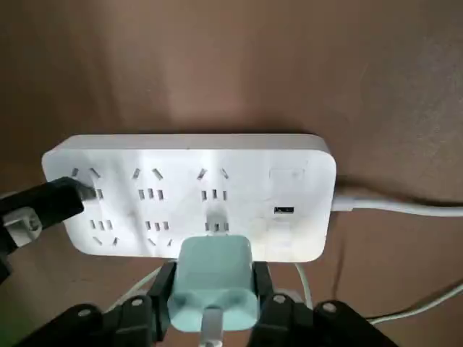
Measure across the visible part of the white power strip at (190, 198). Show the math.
Physical size: about 15.1 cm
Opposite edges: (96, 198), (331, 198)
Size in pixels = 331 - 96 = 235 px
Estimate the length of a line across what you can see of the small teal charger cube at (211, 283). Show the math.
Physical size: about 3.7 cm
Opposite edges: (173, 284), (253, 282)
Size in pixels = sqrt((253 - 173)^2 + (284 - 282)^2) = 80 px
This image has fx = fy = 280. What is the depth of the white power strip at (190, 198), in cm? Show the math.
Distance from the camera = focal length * physical size / size in pixels = 280 * 15.1 / 235 = 18.0 cm
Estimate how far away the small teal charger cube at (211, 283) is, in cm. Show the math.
Distance from the camera = focal length * physical size / size in pixels = 280 * 3.7 / 80 = 12.9 cm
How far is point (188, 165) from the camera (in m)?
0.167
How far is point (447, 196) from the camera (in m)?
0.200
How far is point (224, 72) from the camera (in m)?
0.168
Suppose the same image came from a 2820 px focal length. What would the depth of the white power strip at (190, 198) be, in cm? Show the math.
Distance from the camera = focal length * physical size / size in pixels = 2820 * 15.1 / 235 = 181.2 cm
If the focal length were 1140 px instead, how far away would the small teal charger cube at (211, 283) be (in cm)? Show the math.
Distance from the camera = focal length * physical size / size in pixels = 1140 * 3.7 / 80 = 52.7 cm
